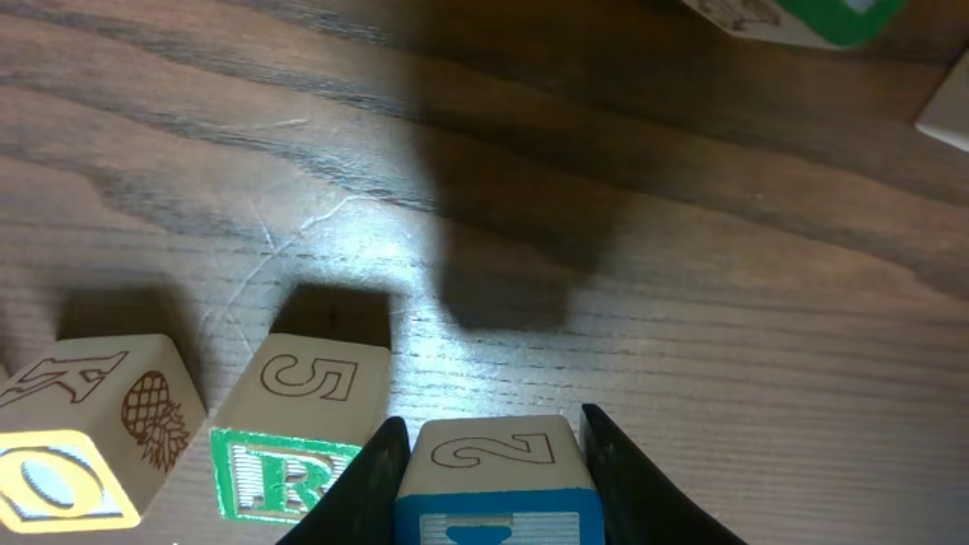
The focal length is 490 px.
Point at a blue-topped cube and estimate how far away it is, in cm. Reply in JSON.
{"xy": [488, 507], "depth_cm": 7.1}
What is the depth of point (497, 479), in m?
0.074
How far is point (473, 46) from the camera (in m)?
0.087
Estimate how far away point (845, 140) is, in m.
0.096
